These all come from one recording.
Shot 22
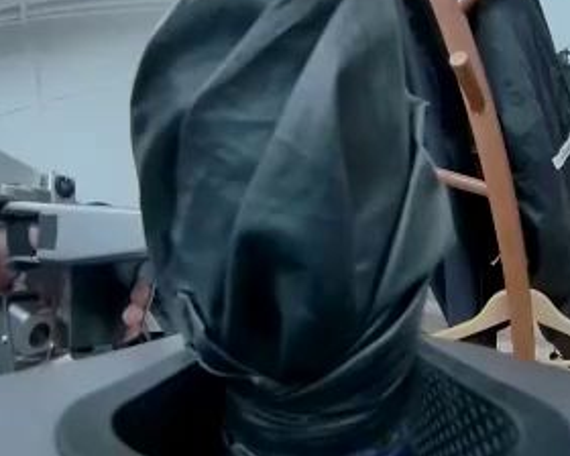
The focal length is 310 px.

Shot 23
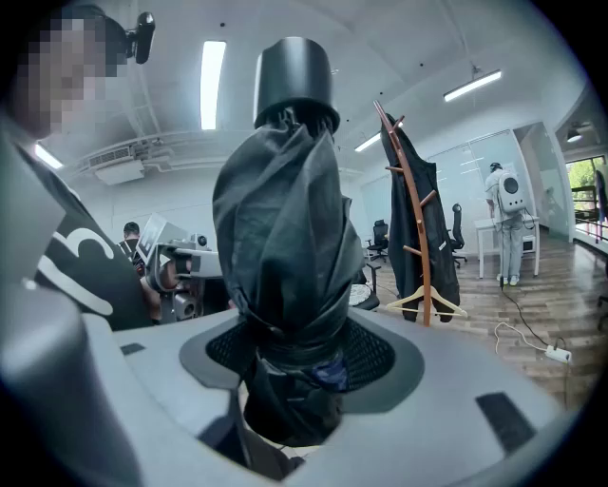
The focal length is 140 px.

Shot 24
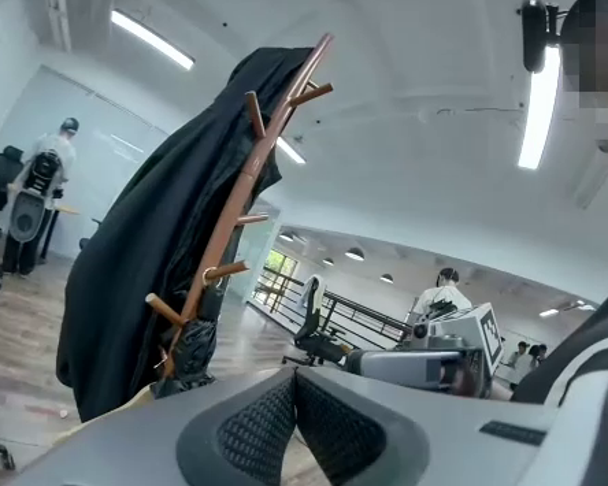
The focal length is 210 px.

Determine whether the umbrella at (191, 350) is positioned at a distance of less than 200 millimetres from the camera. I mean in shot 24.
No
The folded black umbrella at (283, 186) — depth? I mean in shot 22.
The depth is 64 millimetres.
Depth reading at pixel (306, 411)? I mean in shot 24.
The camera is 83 millimetres from pixel (306, 411).
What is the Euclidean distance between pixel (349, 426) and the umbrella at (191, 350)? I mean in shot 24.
Somewhere around 303 millimetres.
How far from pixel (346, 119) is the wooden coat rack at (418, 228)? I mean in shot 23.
4045 millimetres or so.
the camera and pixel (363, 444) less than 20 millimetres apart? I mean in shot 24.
No
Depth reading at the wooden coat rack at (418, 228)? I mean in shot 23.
Its depth is about 520 millimetres.
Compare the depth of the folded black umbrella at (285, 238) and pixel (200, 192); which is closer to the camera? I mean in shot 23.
That would be the folded black umbrella at (285, 238).
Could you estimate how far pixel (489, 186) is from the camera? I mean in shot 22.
Maybe 318 millimetres.
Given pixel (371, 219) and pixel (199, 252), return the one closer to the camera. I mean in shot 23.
Going with pixel (199, 252).
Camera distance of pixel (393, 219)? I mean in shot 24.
Depth: 3591 millimetres.
